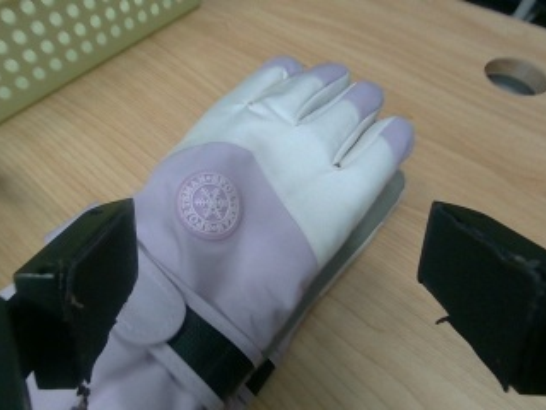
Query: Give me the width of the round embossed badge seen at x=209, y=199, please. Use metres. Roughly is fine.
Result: 0.03 metres wide.
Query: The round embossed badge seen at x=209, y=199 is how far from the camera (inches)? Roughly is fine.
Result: Depth: 6 inches.
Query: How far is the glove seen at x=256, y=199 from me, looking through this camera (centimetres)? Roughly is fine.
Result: 17 centimetres.
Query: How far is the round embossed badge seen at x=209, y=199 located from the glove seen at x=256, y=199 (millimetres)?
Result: Straight line: 22 millimetres.
